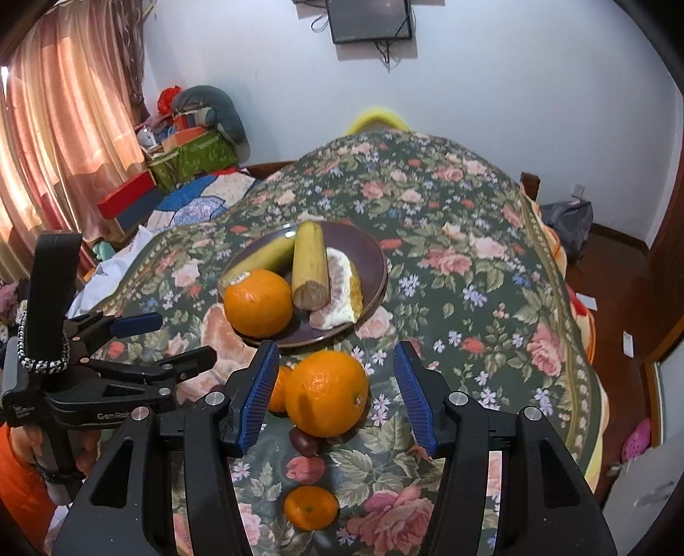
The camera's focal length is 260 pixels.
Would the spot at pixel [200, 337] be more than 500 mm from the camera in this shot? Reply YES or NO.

NO

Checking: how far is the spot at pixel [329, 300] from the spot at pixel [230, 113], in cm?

167.0 cm

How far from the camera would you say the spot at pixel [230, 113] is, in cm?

132.7 cm

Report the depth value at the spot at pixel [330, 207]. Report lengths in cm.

43.2 cm

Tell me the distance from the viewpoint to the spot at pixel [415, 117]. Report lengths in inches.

45.5 in

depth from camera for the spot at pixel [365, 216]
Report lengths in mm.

402 mm

